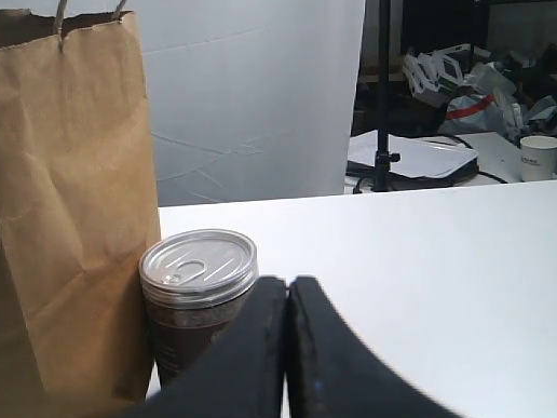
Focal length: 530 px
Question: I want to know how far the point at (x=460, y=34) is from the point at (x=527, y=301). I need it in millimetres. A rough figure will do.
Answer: 3485

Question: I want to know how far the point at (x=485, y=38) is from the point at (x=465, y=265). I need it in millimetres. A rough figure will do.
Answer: 3453

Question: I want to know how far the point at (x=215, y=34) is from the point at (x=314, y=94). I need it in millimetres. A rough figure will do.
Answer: 215

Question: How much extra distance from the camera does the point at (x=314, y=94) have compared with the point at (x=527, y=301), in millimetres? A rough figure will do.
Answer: 528

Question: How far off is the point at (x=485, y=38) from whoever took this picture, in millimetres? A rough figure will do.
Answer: 3553

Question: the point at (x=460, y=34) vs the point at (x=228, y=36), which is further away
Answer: point at (x=460, y=34)

